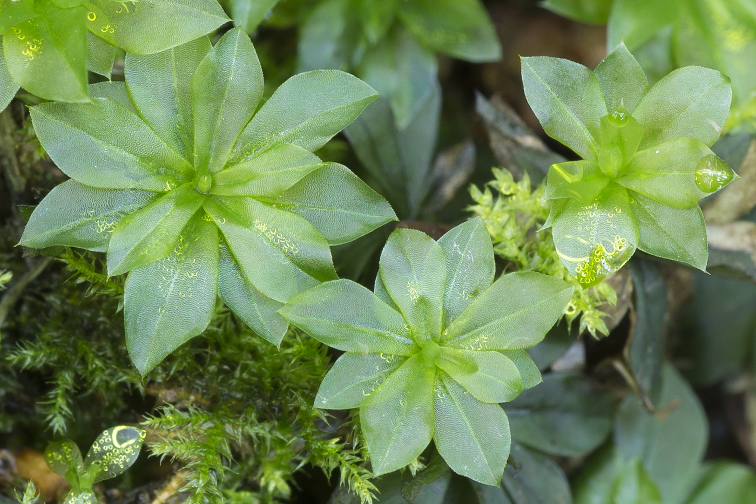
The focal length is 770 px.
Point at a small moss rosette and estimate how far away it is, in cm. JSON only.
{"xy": [205, 189], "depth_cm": 3.0}
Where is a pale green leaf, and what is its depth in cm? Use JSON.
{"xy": [107, 147], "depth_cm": 2.9}
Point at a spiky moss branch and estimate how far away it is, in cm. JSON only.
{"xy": [534, 245], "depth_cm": 3.5}
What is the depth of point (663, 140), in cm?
3.1
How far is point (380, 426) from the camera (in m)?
0.03
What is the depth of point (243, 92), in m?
0.03
